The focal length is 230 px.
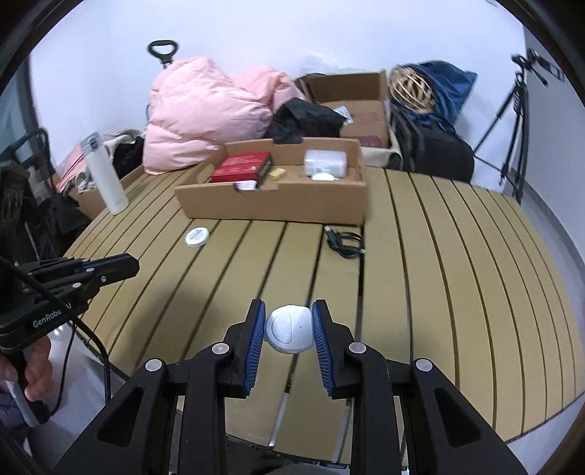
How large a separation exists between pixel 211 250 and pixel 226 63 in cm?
93.1

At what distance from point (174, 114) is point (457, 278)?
67.8 cm

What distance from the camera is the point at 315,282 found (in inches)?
10.14

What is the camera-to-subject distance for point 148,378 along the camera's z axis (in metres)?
0.054

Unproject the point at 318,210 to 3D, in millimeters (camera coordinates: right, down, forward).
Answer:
(42, -52, 309)

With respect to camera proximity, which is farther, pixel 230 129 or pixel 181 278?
pixel 230 129

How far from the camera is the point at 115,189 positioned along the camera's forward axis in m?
0.415

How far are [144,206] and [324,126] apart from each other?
45.4cm

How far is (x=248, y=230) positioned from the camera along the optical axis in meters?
0.335

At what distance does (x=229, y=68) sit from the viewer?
734 mm

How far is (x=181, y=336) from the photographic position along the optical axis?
0.218 metres

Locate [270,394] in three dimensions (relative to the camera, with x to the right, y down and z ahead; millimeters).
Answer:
(-17, 132, 172)

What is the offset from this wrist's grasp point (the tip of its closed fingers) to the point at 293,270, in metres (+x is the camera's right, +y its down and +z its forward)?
(0.005, -0.009, 0.142)

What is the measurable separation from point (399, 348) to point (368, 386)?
16.7cm

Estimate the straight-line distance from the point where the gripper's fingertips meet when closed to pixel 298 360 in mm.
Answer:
95

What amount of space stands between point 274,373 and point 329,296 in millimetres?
102

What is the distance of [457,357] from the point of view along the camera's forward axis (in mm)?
163

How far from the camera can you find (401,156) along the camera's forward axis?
0.458 meters

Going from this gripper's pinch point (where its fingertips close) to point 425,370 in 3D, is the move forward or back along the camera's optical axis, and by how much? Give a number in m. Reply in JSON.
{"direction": "back", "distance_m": 0.072}

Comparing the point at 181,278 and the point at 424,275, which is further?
the point at 181,278

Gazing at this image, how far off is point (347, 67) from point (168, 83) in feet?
2.144

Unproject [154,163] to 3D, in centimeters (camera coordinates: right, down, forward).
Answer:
(-39.4, -24.7, 54.4)

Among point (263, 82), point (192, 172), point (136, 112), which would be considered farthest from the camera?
point (136, 112)

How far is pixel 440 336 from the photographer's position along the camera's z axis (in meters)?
0.184

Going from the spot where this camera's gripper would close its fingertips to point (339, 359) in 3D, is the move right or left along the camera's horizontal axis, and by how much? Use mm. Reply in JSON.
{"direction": "right", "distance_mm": 17}

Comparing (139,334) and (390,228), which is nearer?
(139,334)

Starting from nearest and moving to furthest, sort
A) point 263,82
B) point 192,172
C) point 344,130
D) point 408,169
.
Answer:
point 192,172
point 408,169
point 263,82
point 344,130
